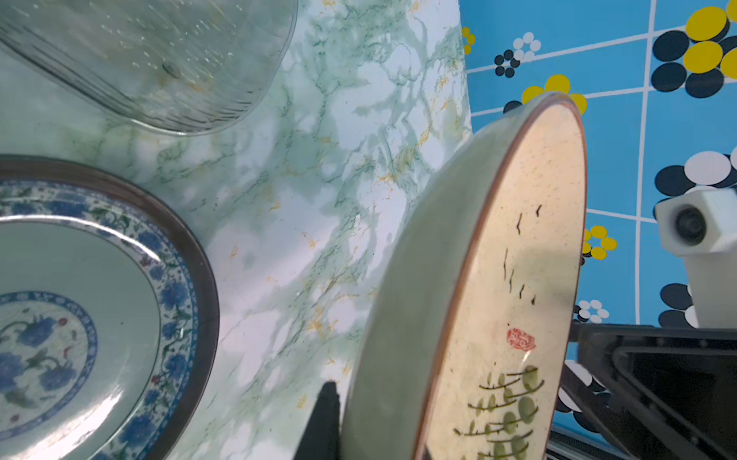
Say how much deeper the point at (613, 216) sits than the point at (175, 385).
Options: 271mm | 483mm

271mm

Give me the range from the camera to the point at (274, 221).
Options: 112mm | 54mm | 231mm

231mm

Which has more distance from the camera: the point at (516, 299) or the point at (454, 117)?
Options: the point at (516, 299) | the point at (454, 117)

the point at (454, 117)

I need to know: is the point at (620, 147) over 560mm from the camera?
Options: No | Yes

No

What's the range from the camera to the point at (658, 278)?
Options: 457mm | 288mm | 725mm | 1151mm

457mm

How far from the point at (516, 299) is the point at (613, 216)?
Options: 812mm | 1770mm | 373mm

373mm

